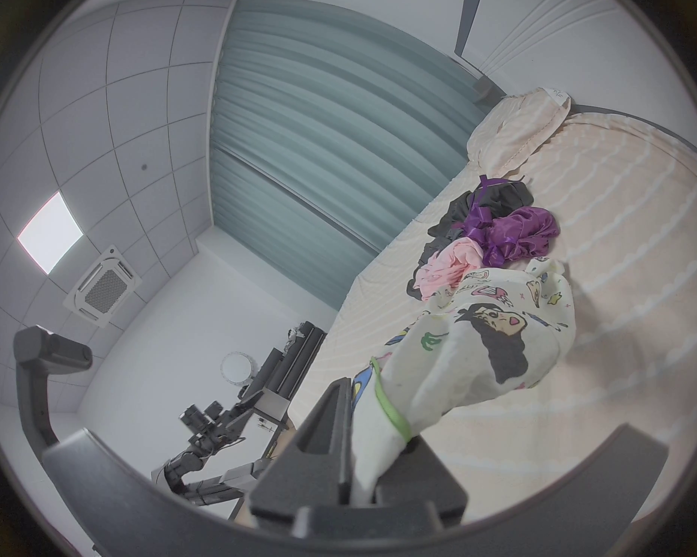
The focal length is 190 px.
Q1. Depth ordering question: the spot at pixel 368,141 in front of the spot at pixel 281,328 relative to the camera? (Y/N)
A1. Y.

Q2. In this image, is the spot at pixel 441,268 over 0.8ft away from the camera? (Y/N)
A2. Y.

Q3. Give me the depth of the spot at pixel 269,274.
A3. 10.2ft.

